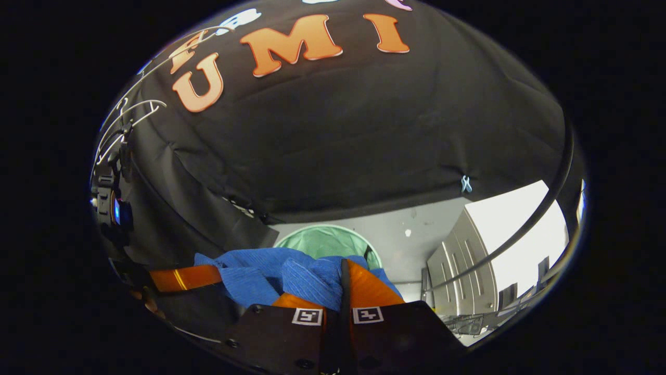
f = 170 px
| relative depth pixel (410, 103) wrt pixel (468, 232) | 27cm |
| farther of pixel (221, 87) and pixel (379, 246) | pixel (379, 246) |
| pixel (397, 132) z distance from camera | 76cm |
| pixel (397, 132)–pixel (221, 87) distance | 89cm |
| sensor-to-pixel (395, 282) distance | 77cm |
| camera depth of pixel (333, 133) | 75cm |
